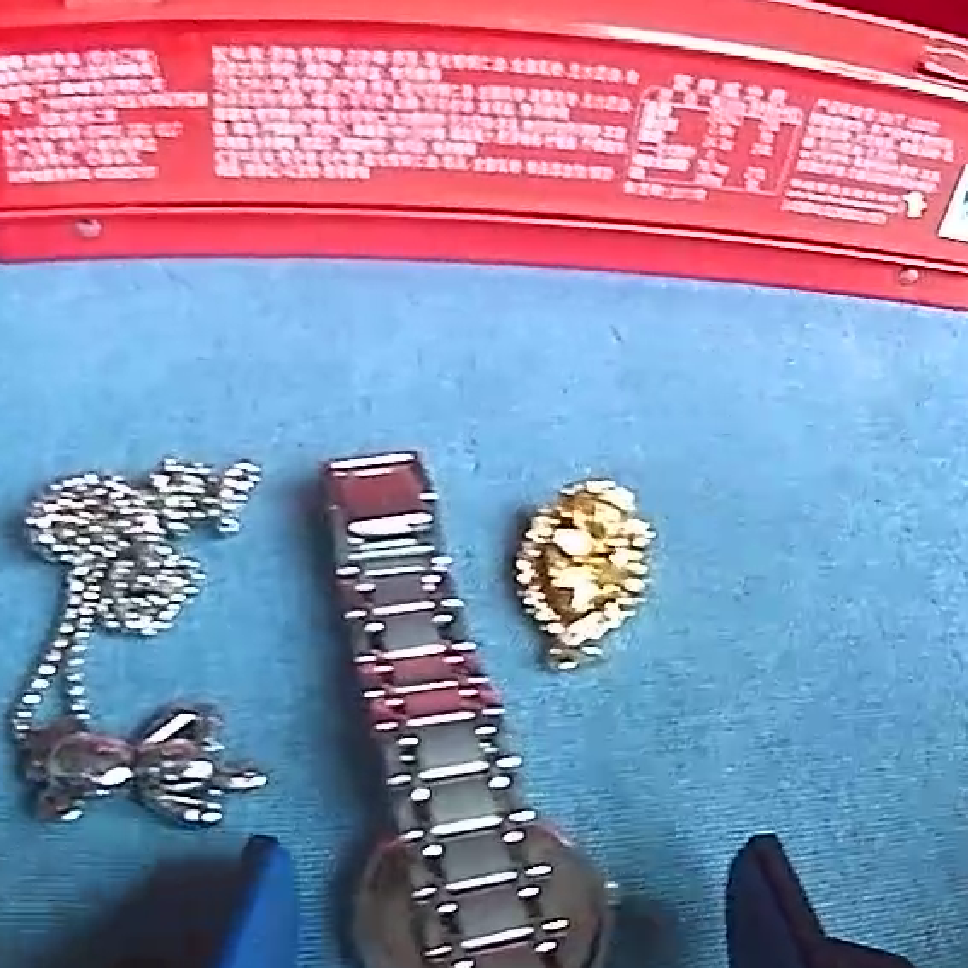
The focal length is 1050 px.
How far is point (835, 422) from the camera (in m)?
0.193
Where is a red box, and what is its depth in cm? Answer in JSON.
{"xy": [251, 23], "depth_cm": 16.3}
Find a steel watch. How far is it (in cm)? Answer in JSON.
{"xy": [478, 917], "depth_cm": 11.4}
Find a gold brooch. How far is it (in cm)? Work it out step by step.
Pixel: (583, 555)
Edges: (520, 601), (653, 535)
Span in pixels = sqrt((653 - 520)^2 + (601 - 535)^2) = 148 px
True span: about 2.3 cm
Distance from the camera = focal length * true span / span in pixels = 1050 * 2.3 / 148 = 16.3 cm
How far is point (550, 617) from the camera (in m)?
0.151
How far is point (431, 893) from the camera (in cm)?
11.6
